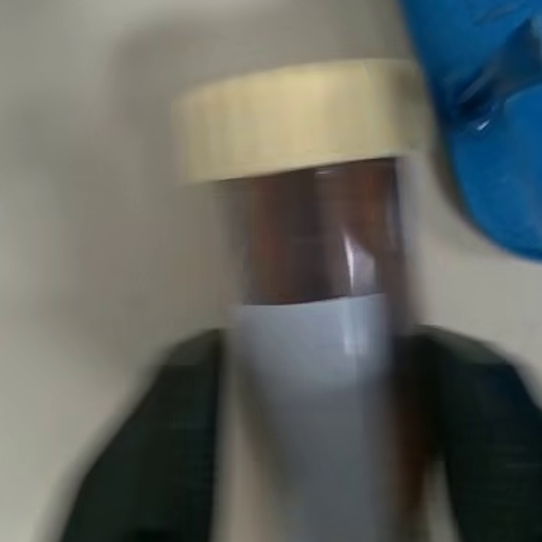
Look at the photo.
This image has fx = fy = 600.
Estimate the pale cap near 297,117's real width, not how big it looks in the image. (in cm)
1.3 cm
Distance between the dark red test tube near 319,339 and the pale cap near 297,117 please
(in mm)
30 mm
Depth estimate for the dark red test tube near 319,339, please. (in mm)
84 mm
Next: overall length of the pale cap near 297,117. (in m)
0.036 m
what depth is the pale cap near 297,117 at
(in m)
0.076 m
